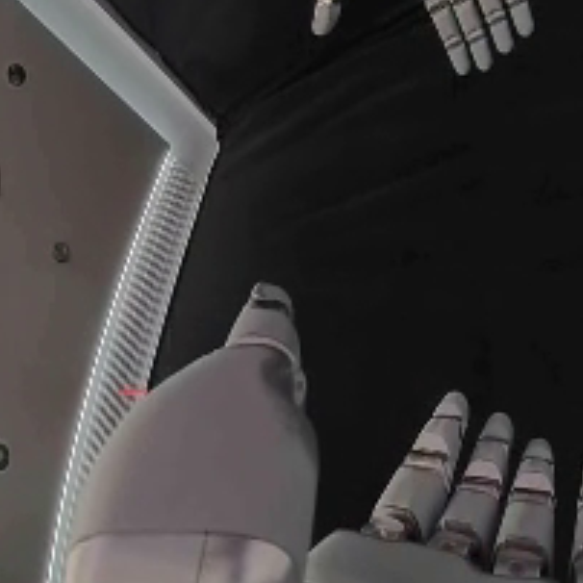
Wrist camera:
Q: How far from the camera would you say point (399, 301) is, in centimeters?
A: I'd estimate 73.7 cm.
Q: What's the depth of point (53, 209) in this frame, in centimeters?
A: The depth is 124.8 cm.
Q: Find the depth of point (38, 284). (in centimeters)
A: I'd say 122.0 cm.
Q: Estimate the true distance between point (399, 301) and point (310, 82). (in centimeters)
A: Around 91.5 cm, point to point.
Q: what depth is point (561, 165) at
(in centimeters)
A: The depth is 58.0 cm.
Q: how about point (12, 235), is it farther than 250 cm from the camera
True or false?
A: false
